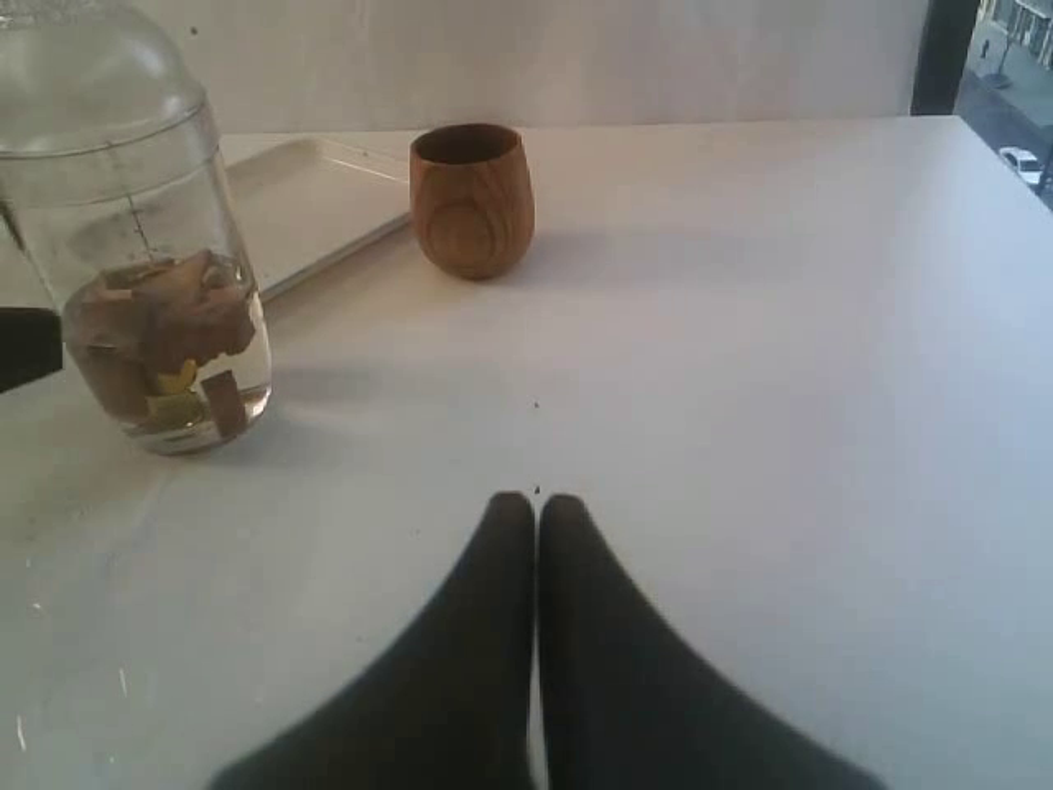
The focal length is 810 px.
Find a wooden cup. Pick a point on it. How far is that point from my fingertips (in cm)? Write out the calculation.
Where the fingertips would meet: at (534, 589), depth ≈ 12.0 cm
Wooden cup: at (469, 176), depth ≈ 43.4 cm
Forward = object depth − fingertip depth = 43.4 − 12.0 = 31.4 cm
Right of the fingertips ≈ -3.1 cm
Down from the fingertips ≈ -13.2 cm
Distance = √(forward² + right² + down²) = √(31.4² + (-3.1)² + (-13.2)²) = 34.2 cm
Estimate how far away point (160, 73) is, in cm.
27.7
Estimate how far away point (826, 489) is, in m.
0.326
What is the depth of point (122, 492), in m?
0.351
